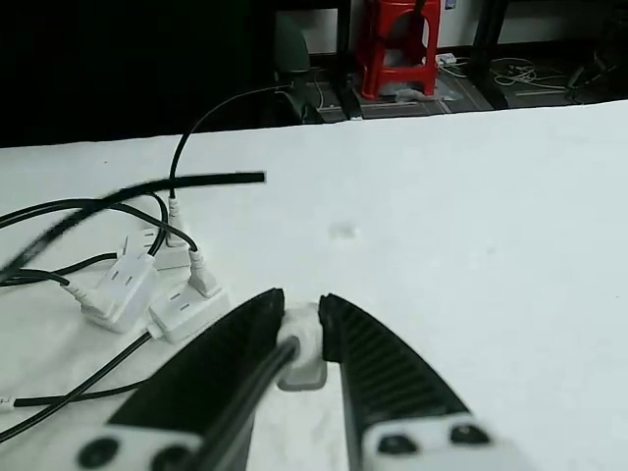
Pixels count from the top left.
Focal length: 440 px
Q1. How far does the spot at [386, 190] lie from the point of view of this shot? Answer in cm. Leave out the unit.
A1. 41.0

Q2. The spot at [490, 331] is how far from the camera? Answer in cm. Leave out the unit.
A2. 30.5

Q3. Which of these two is further from the camera: the spot at [454, 287], the spot at [537, 86]?
A3. spot at [537, 86]

Q4. What's the z-distance of the spot at [320, 438] from the camera? Answer in cm. Leave out the unit.
A4. 25.5

Q5. Need depth of the spot at [411, 44] from the camera. Answer in cm. Leave out the unit.
A5. 165.9

Q6. Give me the range from the camera to the spot at [495, 44]. Answer in cm. Leave out the unit.
A6. 170.6

